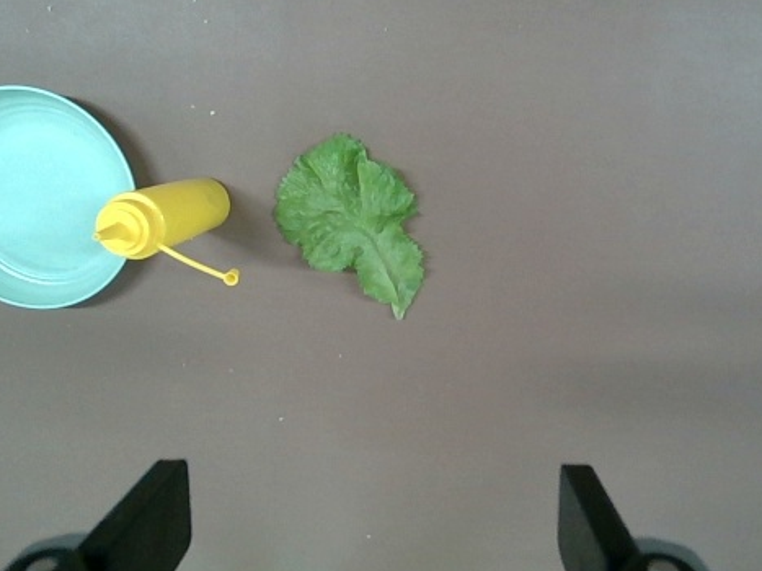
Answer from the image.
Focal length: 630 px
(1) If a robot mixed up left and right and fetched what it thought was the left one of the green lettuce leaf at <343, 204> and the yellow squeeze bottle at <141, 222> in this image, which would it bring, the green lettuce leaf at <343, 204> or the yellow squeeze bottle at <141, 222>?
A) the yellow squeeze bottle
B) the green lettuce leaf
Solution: B
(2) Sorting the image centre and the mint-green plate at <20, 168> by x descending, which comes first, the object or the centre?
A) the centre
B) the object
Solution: A
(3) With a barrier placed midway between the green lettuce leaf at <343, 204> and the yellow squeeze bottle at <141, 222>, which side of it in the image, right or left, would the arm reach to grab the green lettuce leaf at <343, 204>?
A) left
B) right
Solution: B
